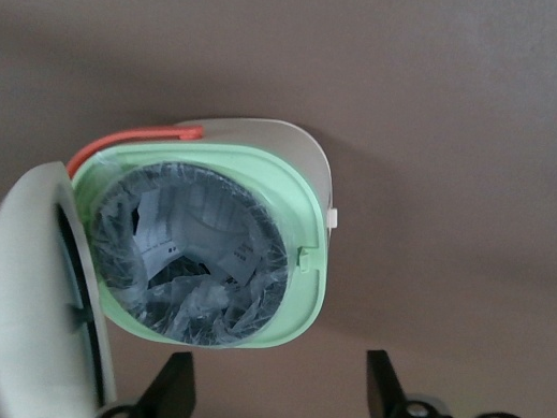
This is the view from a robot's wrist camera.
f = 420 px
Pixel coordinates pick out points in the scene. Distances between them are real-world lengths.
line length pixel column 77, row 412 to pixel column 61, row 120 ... 0.339 m.
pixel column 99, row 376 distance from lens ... 0.251 m.
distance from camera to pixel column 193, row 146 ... 0.274 m.
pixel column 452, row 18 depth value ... 0.355 m.
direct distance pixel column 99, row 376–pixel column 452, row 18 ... 0.388 m.
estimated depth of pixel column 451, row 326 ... 0.462 m.
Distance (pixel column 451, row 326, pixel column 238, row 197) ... 0.332 m.
